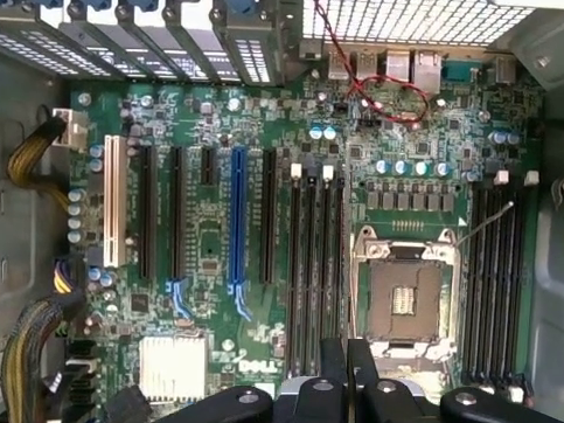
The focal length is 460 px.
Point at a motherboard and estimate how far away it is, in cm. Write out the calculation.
Pixel: (251, 226)
Edge pixels: (72, 250), (474, 228)
Apparent span = √((474 − 72)² + (250 − 228)²) = 403 px
Physical span ≈ 27.8 cm
Distance from the camera = focal length × physical span / apparent span = 460 × 27.8 / 403 = 31.7 cm
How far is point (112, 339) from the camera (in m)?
0.320
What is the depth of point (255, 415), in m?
0.098
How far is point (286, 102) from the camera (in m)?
0.311
